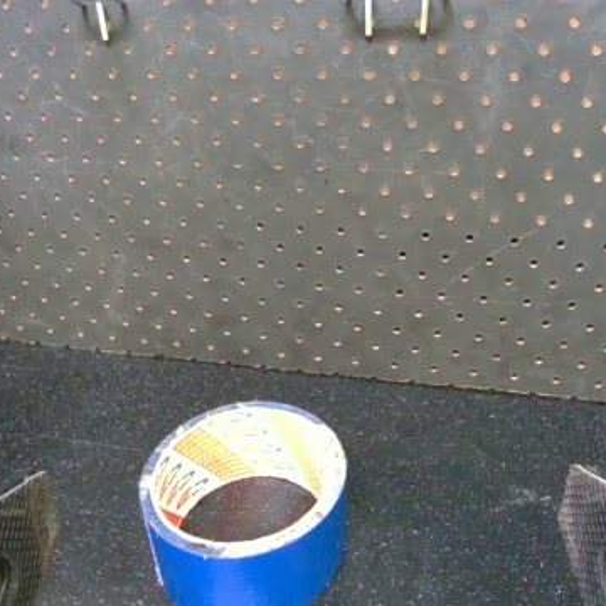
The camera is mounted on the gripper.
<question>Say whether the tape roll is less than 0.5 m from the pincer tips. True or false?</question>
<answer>True.</answer>
